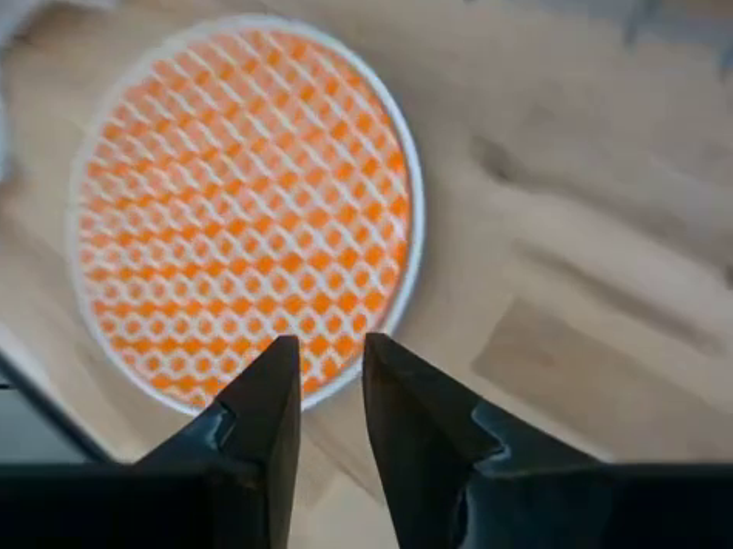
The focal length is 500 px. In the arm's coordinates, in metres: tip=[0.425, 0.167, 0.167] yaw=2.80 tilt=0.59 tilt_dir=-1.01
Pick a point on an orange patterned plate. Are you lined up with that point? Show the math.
Orange patterned plate: pixel (246, 216)
Spot straight below the gripper: (463, 308)
Gap right in the image ≈ -0.114 m
Gap up in the image ≈ 0.049 m
Image right, in the arm's axes = (cos(yaw), sin(yaw)) = (cos(2.80), sin(2.80)) = (-0.942, 0.335)
Image up, in the arm's axes = (-sin(yaw), cos(yaw)) = (-0.335, -0.942)
Move = gap right × image right + gap up × image up = -0.114 × (-0.942, 0.335) + 0.049 × (-0.335, -0.942) = (0.091, -0.084) m
Goal = tip + move = (0.425, 0.167) + (0.091, -0.084) = (0.516, 0.083) m
Length of the move = √(0.091² + (-0.084)²) = 0.124 m
Lined up (within 0.02 m)? 0.124 ≥ 0.02, so no
